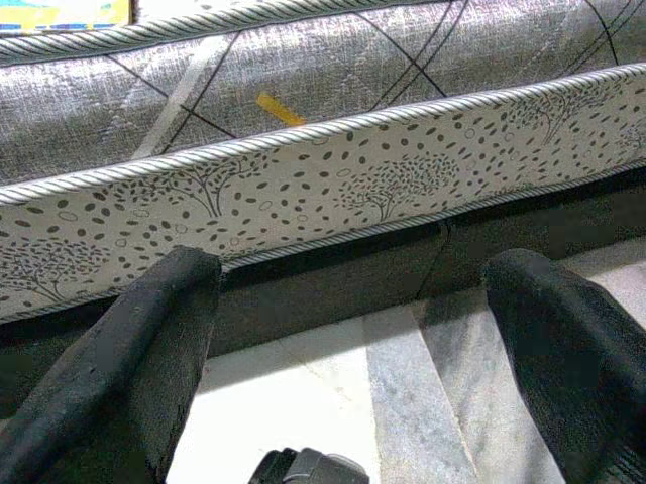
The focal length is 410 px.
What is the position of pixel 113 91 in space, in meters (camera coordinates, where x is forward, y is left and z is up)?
(0.218, 0.110, 0.078)

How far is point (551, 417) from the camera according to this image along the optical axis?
76 mm

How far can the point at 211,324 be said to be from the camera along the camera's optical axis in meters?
0.098

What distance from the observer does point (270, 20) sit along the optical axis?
0.232 metres

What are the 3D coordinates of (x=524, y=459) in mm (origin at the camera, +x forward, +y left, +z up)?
(511, -252, -275)

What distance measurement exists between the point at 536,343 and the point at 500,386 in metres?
0.547

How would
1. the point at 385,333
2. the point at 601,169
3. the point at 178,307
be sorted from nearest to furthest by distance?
the point at 178,307, the point at 601,169, the point at 385,333

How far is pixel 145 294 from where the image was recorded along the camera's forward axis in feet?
0.234

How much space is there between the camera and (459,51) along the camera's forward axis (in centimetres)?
25.8

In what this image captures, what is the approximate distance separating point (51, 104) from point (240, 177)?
0.359 ft

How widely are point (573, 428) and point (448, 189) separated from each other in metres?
0.309

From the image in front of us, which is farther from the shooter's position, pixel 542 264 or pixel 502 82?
pixel 502 82

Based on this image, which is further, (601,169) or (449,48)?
(601,169)

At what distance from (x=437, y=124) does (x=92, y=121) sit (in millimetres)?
216

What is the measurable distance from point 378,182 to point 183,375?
264mm

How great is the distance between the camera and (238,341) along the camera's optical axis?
0.519 metres

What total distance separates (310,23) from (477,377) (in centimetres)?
50.2

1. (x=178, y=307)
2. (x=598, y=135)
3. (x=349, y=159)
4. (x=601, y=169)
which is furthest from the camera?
(x=601, y=169)

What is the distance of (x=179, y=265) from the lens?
0.279 ft

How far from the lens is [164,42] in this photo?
0.725 ft

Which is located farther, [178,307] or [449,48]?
[449,48]

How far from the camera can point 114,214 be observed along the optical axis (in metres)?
0.268

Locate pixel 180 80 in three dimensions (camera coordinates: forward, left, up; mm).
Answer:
(223, 77, 86)
